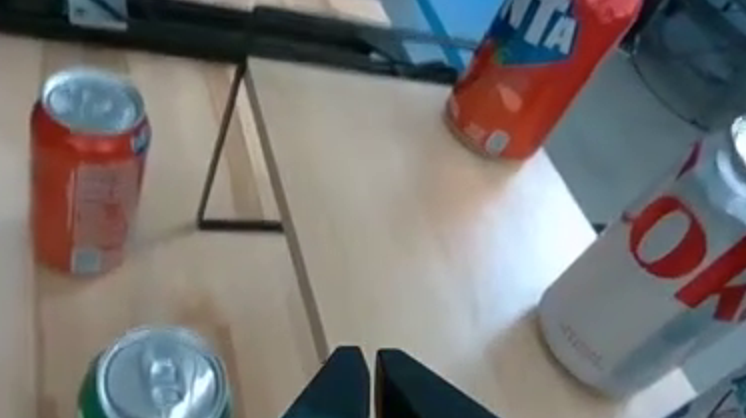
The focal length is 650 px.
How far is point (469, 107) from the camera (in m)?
0.385
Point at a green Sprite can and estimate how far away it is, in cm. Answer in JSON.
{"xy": [155, 397], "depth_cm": 25.7}
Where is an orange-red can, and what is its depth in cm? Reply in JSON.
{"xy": [573, 5], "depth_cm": 32.4}
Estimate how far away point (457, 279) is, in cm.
32.3
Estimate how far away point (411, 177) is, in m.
0.363
